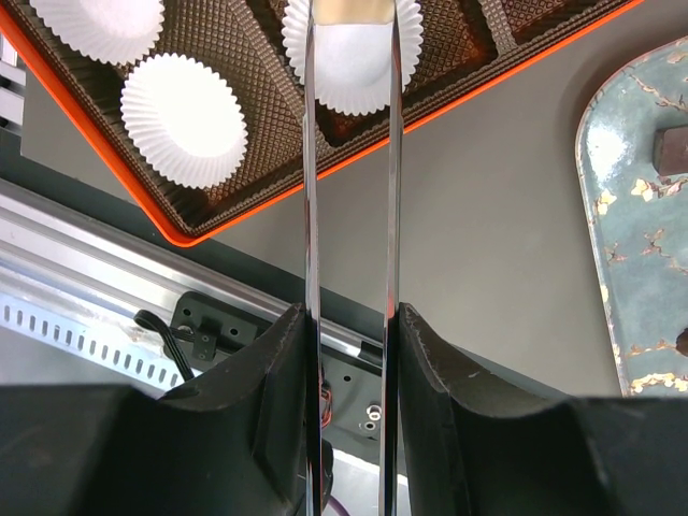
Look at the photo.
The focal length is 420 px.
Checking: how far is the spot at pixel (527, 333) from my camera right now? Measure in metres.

0.325m

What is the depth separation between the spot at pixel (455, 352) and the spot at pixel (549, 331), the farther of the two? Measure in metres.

0.225m

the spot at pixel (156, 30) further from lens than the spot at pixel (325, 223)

No

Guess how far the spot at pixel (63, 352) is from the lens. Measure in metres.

0.374m

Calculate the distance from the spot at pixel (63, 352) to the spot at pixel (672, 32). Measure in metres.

0.502m

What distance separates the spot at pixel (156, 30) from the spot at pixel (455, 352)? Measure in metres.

0.229m

